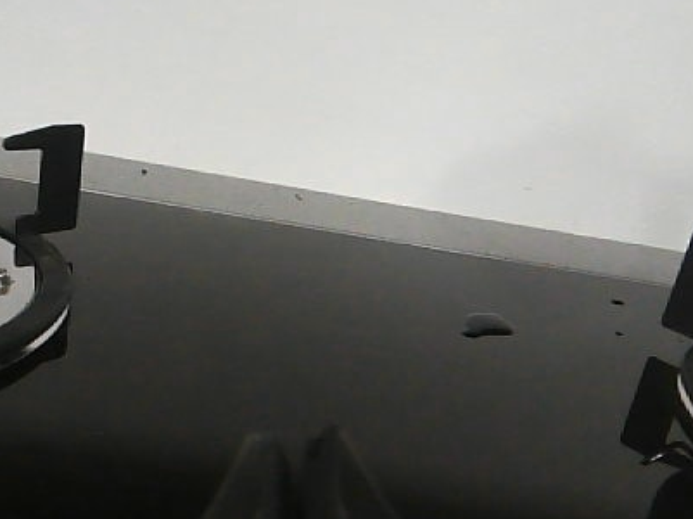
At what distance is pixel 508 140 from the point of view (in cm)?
56.9

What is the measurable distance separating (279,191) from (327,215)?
4.6cm

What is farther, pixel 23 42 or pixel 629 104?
pixel 629 104

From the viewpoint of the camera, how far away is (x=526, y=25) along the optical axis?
0.543 metres

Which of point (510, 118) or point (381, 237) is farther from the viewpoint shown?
point (510, 118)

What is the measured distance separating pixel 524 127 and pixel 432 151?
2.40 inches

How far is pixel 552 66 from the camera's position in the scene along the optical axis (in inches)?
21.77

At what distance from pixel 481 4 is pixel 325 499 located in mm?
487

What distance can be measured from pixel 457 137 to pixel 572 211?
97mm

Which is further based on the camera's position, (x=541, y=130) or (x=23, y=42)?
(x=541, y=130)

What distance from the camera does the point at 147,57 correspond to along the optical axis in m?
0.532

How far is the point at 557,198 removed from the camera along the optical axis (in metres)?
0.585

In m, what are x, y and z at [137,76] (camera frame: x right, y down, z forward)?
(-0.133, -0.116, 0.536)

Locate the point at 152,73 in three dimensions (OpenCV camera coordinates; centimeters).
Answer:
(-12.3, -11.8, 53.6)

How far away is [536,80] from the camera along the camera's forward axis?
555mm

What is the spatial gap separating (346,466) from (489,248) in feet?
1.440

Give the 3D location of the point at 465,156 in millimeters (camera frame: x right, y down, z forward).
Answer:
(79, -68, 571)

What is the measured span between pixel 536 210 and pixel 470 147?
2.53 inches

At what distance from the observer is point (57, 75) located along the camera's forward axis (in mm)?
532

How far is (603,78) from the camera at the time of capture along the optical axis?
0.558 meters

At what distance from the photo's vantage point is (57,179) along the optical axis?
1.216 feet
